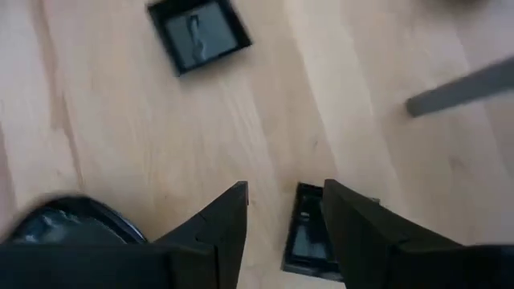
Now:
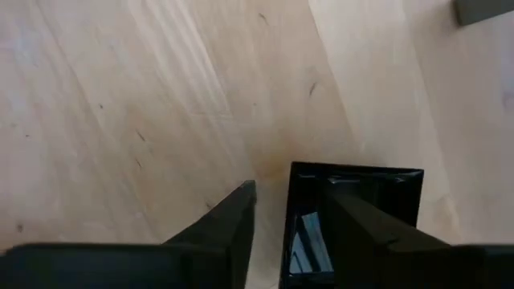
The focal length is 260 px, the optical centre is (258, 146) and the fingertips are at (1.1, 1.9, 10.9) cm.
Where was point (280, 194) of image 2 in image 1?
[291, 202]
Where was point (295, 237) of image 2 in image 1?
[298, 228]
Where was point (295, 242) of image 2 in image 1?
[300, 230]
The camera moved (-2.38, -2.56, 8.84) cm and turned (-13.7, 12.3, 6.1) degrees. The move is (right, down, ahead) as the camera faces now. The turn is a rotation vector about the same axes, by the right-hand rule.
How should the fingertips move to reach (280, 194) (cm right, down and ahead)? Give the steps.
Match in image 1: (291, 202)
Lens distortion: small
Without the rotation = (291, 202) rotated by (13.7, -12.3, -6.1) degrees = (237, 138)
Disparity in y = 138 − 194 = -56 px
Pixels from centre = 138 − 146 = -8 px
Depth = (focal length × move down − pixels from centre × move ahead) / disparity = (260 × (-2.56) − (-8) × 8.84) / (-56) = (-665.6 − (-70.72)) / (-56) = -594.88 / (-56) = 10.6 cm
Right of the camera = (x − centre x) × depth / focal length = (280 − 258) × 10.6 / 260 = 0.9 cm
Down from the camera = (y − centre y) × depth / focal length = (194 − 146) × 10.6 / 260 = 2.0 cm
Offset = (right, down, depth) − fingertips = (0.9, 2.0, 10.6) − (1.1, 1.9, 10.9) = (-0.2, 0.1, -0.3) cm
Between the fingers? yes
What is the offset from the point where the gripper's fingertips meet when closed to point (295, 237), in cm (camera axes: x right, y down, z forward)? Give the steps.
Match in image 1: (298, 228)
Lens distortion: small
Without the rotation = (298, 228) rotated by (13.7, -12.3, -6.1) degrees = (246, 161)
Disparity in y = 161 − 237 = -76 px
Pixels from centre = 161 − 146 = 15 px
Depth = (focal length × move down − pixels from centre × move ahead) / disparity = (260 × (-2.56) − 15 × 8.84) / (-76) = (-665.6 − 132.6) / (-76) = -798.2 / (-76) = 10.5 cm
Right of the camera = (x − centre x) × depth / focal length = (295 − 258) × 10.5 / 260 = 1.5 cm
Down from the camera = (y − centre y) × depth / focal length = (237 − 146) × 10.5 / 260 = 3.7 cm
Offset = (right, down, depth) − fingertips = (1.5, 3.7, 10.5) − (1.1, 1.9, 10.9) = (0.4, 1.8, -0.4) cm
Between the fingers? maybe
